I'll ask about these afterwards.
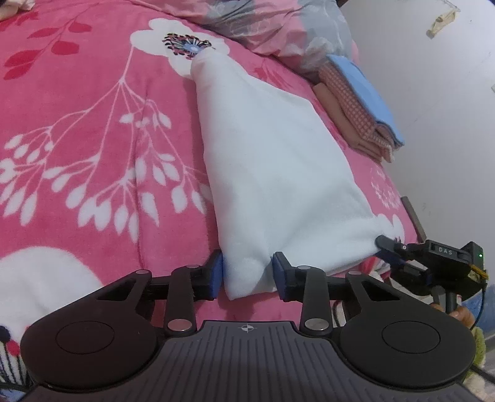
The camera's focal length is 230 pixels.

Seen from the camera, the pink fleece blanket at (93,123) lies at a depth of 16.1 cm.
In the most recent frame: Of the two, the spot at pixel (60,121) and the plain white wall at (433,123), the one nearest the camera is the spot at pixel (60,121).
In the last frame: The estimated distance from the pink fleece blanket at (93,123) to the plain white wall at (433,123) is 160.4 cm.
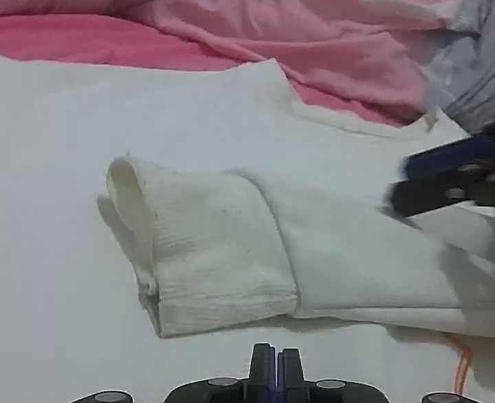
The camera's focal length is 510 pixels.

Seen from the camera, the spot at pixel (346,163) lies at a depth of 30.6 cm.
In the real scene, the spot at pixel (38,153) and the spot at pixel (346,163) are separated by 17.6 cm, point to point.
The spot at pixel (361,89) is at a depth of 44.5 cm.
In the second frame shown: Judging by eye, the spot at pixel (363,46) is 43.8 cm from the camera.
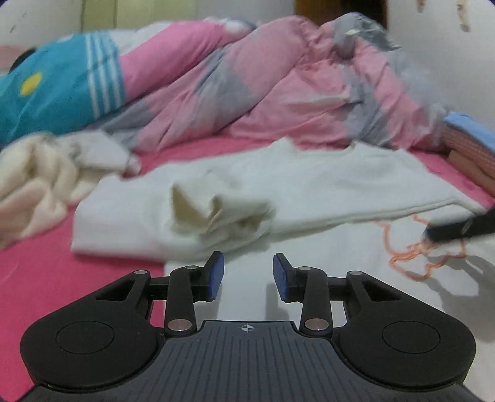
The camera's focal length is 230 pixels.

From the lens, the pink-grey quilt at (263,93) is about 49.7 cm away.
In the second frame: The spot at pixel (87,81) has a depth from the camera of 28.8 cm.
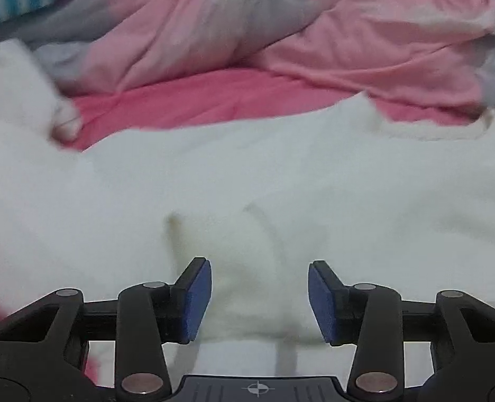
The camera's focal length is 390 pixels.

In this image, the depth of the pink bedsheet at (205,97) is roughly 37.8 cm.
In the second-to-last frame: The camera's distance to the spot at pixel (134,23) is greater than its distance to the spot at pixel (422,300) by 118.0 cm.
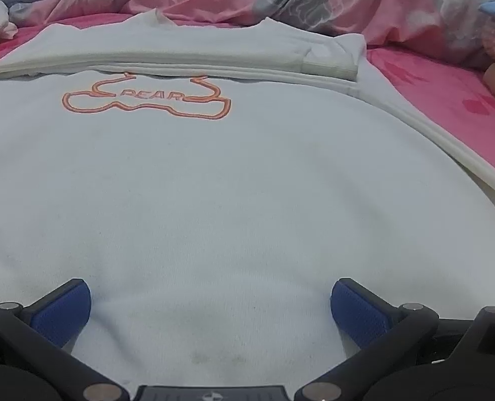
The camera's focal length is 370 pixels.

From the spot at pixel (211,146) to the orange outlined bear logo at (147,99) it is 9.3 cm.
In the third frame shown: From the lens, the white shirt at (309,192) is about 27.2 cm away.
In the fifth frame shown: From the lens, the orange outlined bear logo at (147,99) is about 28.7 cm away.
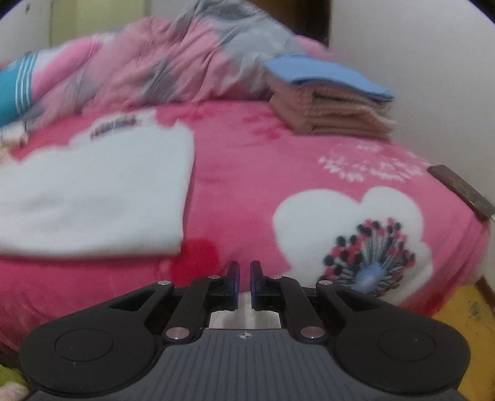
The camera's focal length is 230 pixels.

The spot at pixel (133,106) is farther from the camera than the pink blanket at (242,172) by 30.1 cm.
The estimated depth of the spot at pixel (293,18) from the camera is 190.8 cm.
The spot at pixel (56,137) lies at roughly 46.6 cm from the camera.
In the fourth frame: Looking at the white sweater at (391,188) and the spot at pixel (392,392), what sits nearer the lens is the spot at pixel (392,392).
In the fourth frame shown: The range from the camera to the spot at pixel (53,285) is 18.3 cm.
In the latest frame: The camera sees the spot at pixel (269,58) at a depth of 56.7 cm.
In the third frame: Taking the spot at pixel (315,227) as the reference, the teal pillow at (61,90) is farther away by 7.7 cm.
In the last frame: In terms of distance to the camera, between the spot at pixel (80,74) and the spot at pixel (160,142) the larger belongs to the spot at pixel (80,74).
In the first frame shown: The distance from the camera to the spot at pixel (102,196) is 13.8 cm.
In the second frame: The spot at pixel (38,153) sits 21.9 cm from the camera.
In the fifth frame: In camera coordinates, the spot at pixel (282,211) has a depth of 18.5 cm.
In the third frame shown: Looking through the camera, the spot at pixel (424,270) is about 16.7 cm away.
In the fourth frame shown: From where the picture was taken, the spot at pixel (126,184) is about 26.4 cm away.
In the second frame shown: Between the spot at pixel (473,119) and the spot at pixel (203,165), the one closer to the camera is the spot at pixel (203,165).
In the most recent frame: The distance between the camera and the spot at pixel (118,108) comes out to 58.1 cm.
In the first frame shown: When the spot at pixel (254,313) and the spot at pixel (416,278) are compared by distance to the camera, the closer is the spot at pixel (254,313).
